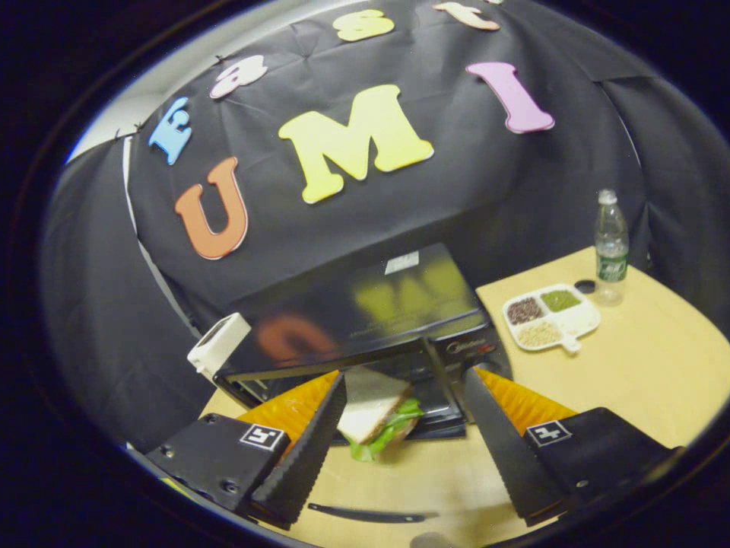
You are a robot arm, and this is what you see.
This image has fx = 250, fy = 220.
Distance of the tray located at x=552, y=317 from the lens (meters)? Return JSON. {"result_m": 0.332}
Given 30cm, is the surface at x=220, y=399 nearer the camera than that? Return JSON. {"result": false}
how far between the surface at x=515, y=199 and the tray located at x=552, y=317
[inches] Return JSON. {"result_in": 13.8}
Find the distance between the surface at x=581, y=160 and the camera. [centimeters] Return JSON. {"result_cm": 41.1}
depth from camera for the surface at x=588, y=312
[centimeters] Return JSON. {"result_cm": 28.8}
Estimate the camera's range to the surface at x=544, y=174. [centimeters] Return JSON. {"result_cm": 46.1}
